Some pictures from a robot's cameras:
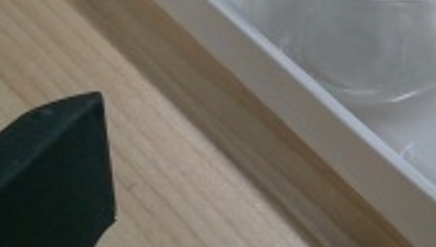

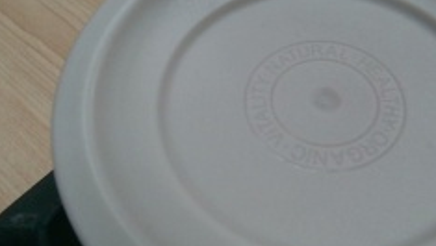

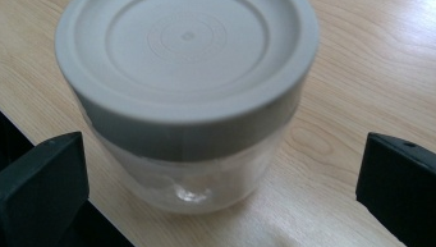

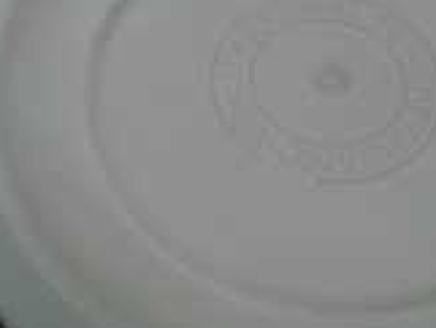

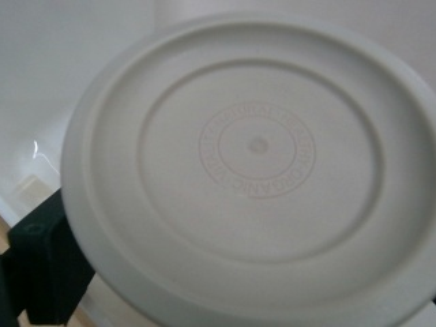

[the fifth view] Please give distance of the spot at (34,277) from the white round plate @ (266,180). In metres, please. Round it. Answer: 0.06
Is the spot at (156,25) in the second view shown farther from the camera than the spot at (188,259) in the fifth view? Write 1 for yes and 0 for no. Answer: 1
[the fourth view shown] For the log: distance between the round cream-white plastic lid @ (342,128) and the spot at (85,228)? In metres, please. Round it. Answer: 0.03
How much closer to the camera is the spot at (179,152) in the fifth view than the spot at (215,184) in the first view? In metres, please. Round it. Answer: 0.11
